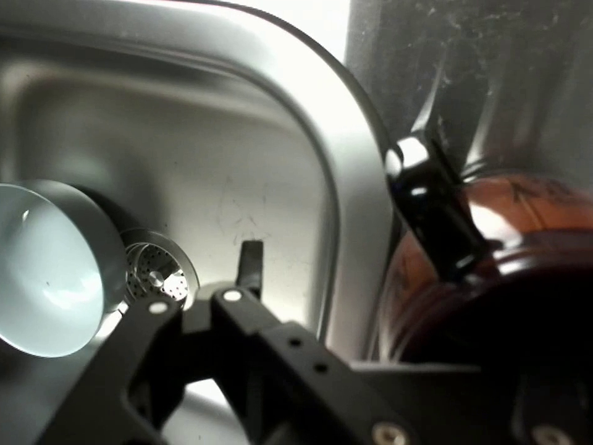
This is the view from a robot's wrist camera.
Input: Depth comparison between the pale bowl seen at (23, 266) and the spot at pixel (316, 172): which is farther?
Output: The pale bowl seen at (23, 266)
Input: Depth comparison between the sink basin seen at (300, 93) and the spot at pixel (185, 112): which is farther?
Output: The spot at pixel (185, 112)
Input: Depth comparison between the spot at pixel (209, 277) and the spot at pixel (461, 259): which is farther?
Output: The spot at pixel (209, 277)
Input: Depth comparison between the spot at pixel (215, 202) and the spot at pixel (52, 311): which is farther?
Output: The spot at pixel (52, 311)
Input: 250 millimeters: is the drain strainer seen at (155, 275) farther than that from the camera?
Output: Yes
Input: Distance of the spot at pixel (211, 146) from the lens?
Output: 396 millimeters
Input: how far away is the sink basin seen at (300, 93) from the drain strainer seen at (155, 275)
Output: 308 millimeters
